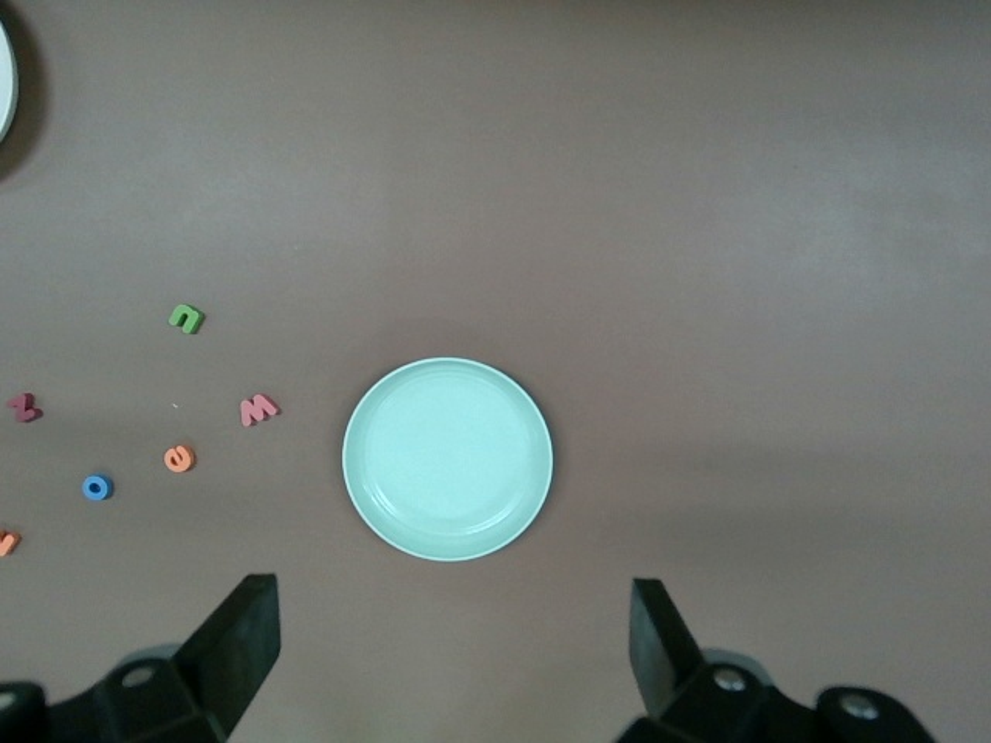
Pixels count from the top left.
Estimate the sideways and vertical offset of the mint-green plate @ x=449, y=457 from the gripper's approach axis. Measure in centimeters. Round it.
left by 3; down by 7
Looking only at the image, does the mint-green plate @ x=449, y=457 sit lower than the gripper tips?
no
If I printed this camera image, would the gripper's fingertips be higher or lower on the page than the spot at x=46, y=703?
higher
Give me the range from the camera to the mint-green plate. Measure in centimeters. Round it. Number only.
58
